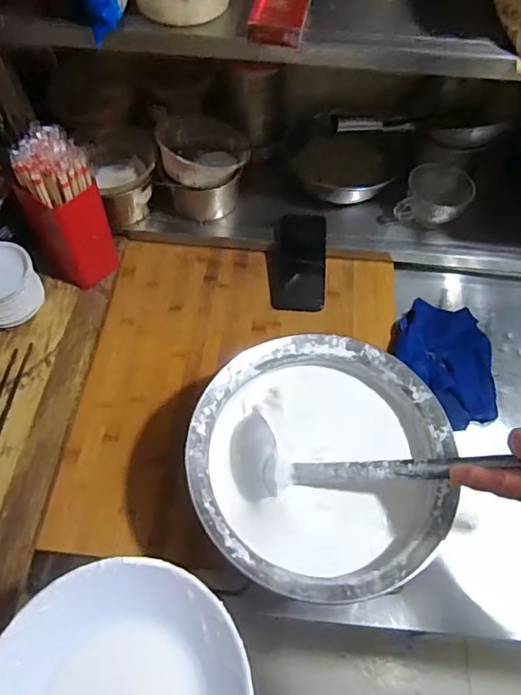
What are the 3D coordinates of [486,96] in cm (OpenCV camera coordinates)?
(36.8, -41.0, 82.2)

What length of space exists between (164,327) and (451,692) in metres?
1.179

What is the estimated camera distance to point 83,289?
30.11 inches

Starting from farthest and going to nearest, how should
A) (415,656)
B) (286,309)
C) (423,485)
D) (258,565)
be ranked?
(415,656) → (286,309) → (423,485) → (258,565)

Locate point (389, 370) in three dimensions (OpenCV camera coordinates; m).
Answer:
(0.144, 0.023, 0.587)

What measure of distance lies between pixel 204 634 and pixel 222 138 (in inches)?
27.45

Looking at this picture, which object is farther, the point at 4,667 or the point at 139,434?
the point at 139,434

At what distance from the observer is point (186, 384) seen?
72.7 cm

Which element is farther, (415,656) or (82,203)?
(415,656)

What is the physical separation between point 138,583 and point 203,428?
173 mm

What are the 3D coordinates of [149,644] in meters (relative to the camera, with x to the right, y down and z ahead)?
(-0.082, 0.216, 0.401)

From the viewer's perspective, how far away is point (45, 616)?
396mm

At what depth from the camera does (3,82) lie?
2.001 ft

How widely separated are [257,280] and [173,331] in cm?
15.5

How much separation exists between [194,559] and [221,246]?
18.29 inches

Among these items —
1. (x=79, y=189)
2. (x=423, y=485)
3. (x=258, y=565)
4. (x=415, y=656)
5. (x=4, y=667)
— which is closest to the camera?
(x=4, y=667)

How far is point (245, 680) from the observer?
378 mm

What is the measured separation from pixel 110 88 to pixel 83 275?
0.344m

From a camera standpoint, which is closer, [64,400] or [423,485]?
[423,485]

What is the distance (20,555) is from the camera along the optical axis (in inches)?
23.83

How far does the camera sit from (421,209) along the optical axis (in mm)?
806

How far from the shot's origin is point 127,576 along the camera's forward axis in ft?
1.342

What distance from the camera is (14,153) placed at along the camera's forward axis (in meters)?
0.614
